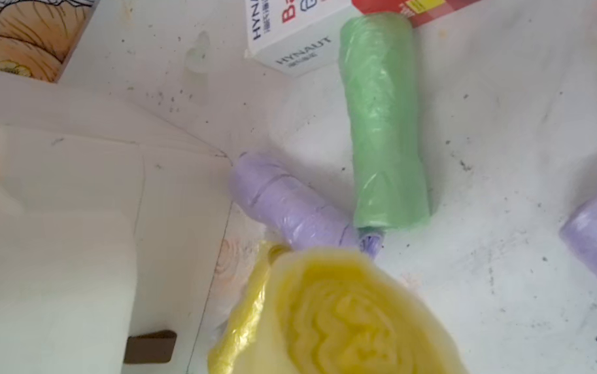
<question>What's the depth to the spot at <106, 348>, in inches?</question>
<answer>Approx. 5.9in.</answer>
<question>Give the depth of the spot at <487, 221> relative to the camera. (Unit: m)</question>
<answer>Approx. 0.216m.</answer>
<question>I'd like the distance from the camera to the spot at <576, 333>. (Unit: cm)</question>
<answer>Approx. 19.0cm.</answer>
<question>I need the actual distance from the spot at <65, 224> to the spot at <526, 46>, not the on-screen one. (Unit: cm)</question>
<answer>Approx. 20.9cm.</answer>
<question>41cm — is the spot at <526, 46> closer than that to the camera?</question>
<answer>Yes.</answer>
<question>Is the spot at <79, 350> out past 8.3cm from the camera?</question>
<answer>Yes.</answer>
